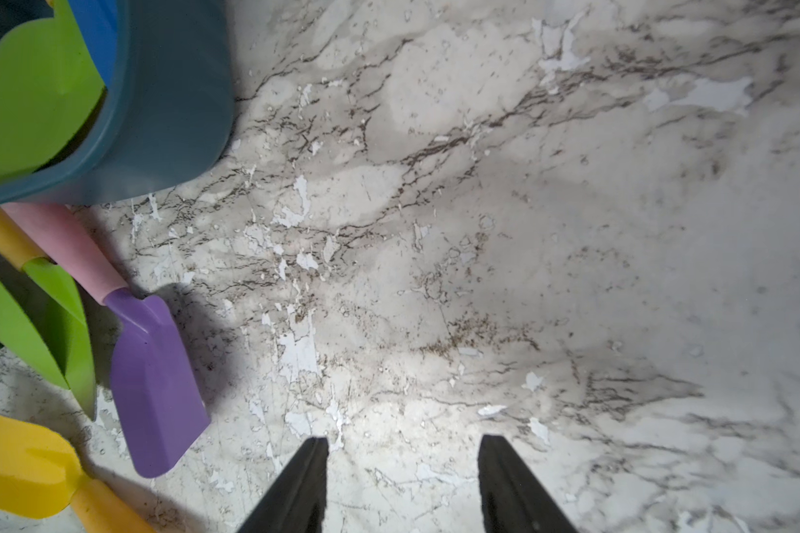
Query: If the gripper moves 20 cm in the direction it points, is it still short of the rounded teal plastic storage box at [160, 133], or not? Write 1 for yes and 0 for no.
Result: 0
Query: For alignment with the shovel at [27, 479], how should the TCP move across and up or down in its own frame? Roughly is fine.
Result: 27 cm to the left, 14 cm down
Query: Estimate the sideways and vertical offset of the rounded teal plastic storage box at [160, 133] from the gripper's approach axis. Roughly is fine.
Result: 10 cm to the left, 8 cm up
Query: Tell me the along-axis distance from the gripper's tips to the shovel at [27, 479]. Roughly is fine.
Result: ~8 cm
